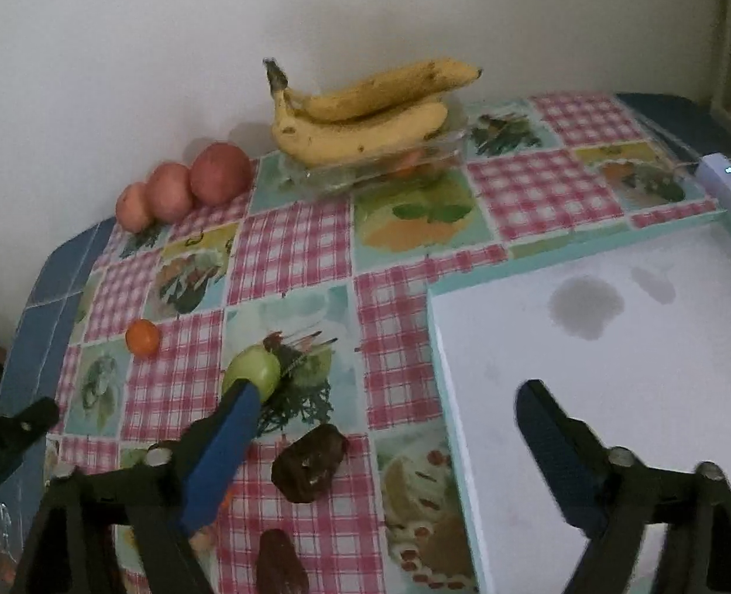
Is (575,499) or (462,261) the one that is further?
(462,261)

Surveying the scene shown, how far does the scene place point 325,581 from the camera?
0.174 metres

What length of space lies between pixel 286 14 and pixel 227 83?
0.120 m

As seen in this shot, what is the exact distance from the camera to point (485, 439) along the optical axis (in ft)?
0.651

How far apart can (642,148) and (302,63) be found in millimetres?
423

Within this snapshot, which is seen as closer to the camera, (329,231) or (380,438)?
(380,438)

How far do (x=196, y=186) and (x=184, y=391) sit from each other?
250mm

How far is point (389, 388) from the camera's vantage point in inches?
9.42

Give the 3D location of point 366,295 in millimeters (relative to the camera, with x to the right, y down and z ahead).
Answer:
(0, -1, 281)

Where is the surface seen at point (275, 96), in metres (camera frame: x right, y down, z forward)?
(-0.092, -0.198, 0.310)

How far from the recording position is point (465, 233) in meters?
0.285

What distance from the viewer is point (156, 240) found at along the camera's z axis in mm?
424

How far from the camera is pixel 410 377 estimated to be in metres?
0.239

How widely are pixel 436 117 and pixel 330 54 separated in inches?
6.93

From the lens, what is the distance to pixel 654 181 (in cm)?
25.9

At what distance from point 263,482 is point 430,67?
37.9 cm

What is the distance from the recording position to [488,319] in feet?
0.786

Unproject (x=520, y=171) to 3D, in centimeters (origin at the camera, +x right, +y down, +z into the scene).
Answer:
(15.3, -12.5, 31.7)

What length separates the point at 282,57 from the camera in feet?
1.189

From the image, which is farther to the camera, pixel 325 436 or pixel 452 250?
pixel 452 250

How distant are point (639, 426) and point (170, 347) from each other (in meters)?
0.392

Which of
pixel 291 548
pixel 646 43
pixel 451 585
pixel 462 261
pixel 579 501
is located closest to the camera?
pixel 579 501

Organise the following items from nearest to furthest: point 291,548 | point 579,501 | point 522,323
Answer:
point 579,501 < point 291,548 < point 522,323
